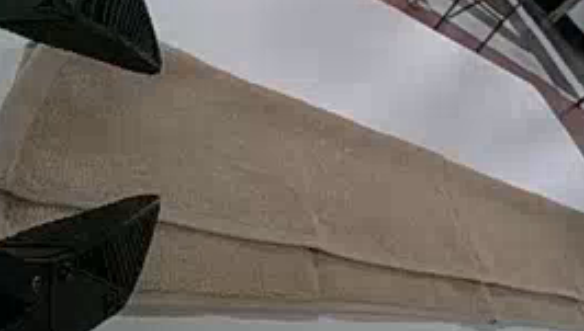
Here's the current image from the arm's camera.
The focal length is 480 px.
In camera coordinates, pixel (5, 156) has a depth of 10 inches.
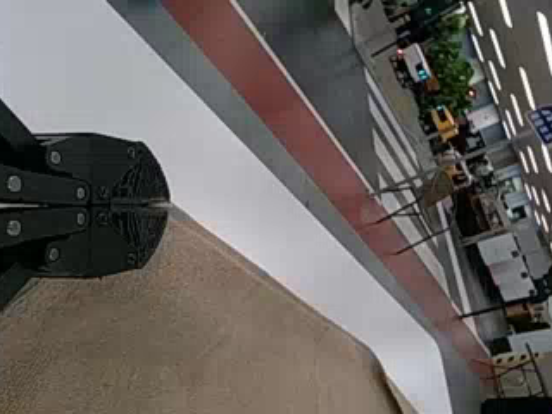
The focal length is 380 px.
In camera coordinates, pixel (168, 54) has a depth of 73 inches.
